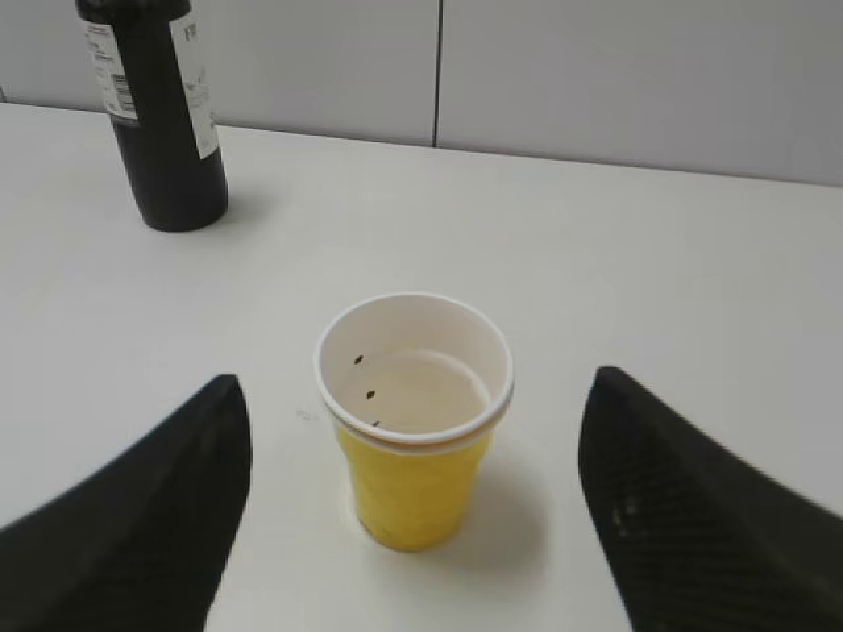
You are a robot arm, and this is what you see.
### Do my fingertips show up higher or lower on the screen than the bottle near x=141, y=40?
Lower.

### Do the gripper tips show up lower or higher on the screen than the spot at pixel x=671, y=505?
Higher.

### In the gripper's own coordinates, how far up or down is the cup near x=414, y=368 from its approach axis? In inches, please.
2.5 in down.

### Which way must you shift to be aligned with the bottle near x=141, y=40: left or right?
Left.

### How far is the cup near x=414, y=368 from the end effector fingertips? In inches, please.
Approx. 5.5 in.

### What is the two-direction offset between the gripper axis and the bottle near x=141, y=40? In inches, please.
5.5 in left / 2.1 in up.

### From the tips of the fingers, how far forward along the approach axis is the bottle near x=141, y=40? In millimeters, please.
Approx. 271 mm.

